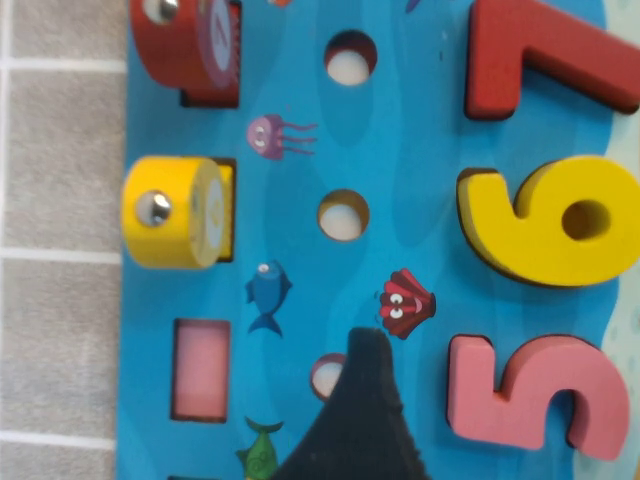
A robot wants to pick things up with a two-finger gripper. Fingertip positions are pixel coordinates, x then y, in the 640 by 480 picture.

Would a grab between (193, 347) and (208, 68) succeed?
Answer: No

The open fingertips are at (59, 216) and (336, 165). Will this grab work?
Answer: Yes

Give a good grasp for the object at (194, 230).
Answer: [[62, 232], [340, 190]]

